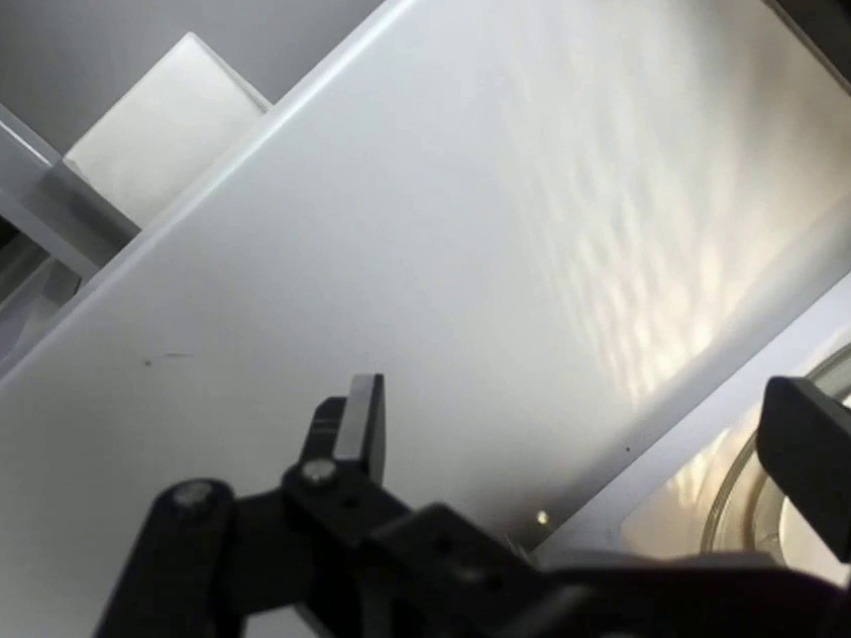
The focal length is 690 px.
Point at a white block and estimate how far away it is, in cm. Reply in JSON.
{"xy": [190, 109], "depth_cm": 42.4}
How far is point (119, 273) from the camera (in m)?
0.306
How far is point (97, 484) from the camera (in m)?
0.341
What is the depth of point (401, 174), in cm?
32.9
